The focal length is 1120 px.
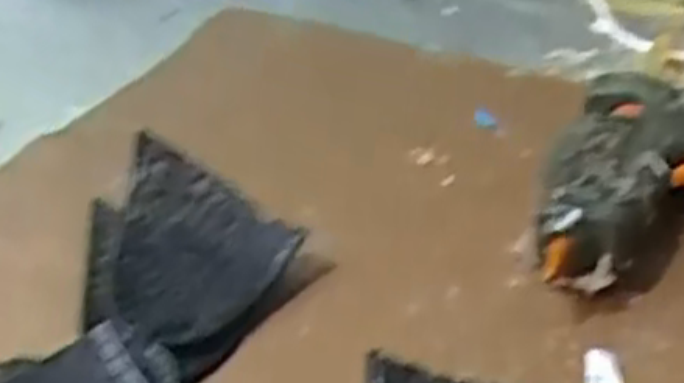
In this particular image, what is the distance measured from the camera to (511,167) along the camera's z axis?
0.580 metres

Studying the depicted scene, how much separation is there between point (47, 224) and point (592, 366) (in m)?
0.279

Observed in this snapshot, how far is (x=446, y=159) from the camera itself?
615mm

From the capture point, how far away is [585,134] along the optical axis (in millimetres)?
529

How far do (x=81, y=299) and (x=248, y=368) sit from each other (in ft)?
0.307

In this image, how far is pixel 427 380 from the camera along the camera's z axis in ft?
1.469

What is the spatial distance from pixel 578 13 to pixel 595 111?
186 millimetres

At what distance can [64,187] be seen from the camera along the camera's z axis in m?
0.598

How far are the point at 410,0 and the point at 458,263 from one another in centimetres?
31.9

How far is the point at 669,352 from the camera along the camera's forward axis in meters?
0.469

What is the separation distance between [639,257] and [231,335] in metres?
0.191

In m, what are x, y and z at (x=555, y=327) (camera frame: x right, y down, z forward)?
(0.094, 0.060, 0.490)

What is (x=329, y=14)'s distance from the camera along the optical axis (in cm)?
83.6

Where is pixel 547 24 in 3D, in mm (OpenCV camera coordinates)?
(138, -112, 754)

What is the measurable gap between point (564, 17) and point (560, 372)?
33.7 cm

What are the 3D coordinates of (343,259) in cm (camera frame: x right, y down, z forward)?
(0.1, 3.3, 54.0)

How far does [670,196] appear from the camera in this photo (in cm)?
55.5

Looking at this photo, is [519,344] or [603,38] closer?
[519,344]

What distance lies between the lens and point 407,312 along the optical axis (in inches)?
19.85
